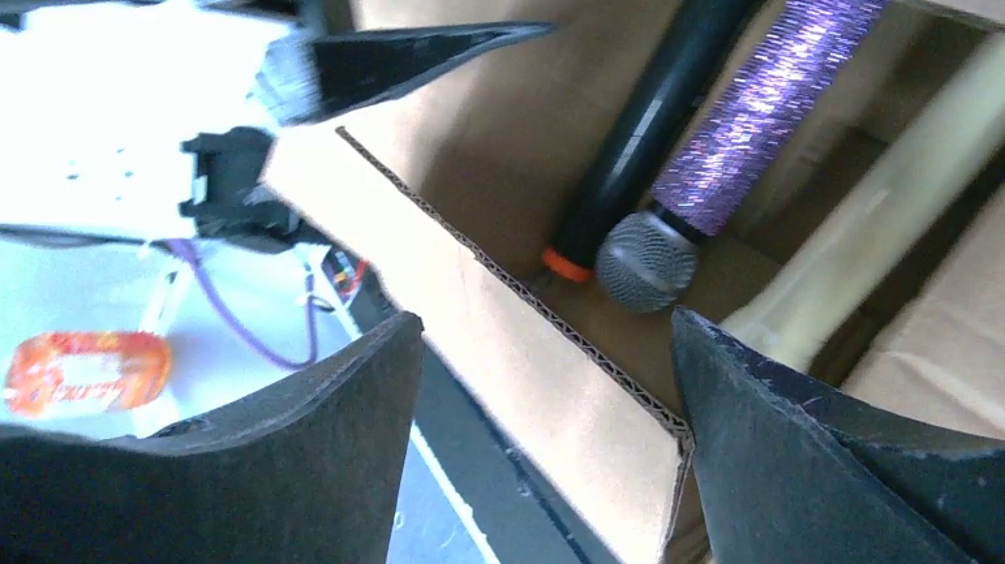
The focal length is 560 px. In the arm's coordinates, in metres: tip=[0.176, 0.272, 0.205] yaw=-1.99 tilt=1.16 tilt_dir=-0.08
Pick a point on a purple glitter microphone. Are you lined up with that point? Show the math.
Purple glitter microphone: at (707, 180)
Where the gripper would land if lowered vertically: (762, 331)
Gap right in the image ≈ -0.009 m
Gap up in the image ≈ 0.074 m
Image right, in the arm's axes = (cos(yaw), sin(yaw)) = (cos(-1.99), sin(-1.99)) = (-0.407, -0.913)
Image up, in the arm's axes = (-sin(yaw), cos(yaw)) = (0.913, -0.407)
Move = gap right · image right + gap up · image up = -0.009 · (-0.407, -0.913) + 0.074 · (0.913, -0.407) = (0.071, -0.022) m
Goal = tip + move = (0.176, 0.272) + (0.071, -0.022) = (0.247, 0.250) m
Distance to move = √(0.071² + (-0.022)²) = 0.074 m
Lined up (within 0.02 m)? 0.074 ≥ 0.02, so no
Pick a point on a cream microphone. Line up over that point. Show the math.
Cream microphone: at (936, 156)
Where the gripper would land if lowered vertically: (762, 331)
Gap right in the image ≈ 0.085 m
Gap up in the image ≈ 0.069 m
Image right, in the arm's axes = (cos(yaw), sin(yaw)) = (cos(-1.99), sin(-1.99)) = (-0.407, -0.913)
Image up, in the arm's axes = (-sin(yaw), cos(yaw)) = (0.913, -0.407)
Move = gap right · image right + gap up · image up = 0.085 · (-0.407, -0.913) + 0.069 · (0.913, -0.407) = (0.028, -0.106) m
Goal = tip + move = (0.176, 0.272) + (0.028, -0.106) = (0.204, 0.166) m
Distance to move = √(0.028² + (-0.106)²) = 0.110 m
Already lined up (within 0.02 m)? 0.110 ≥ 0.02, so no
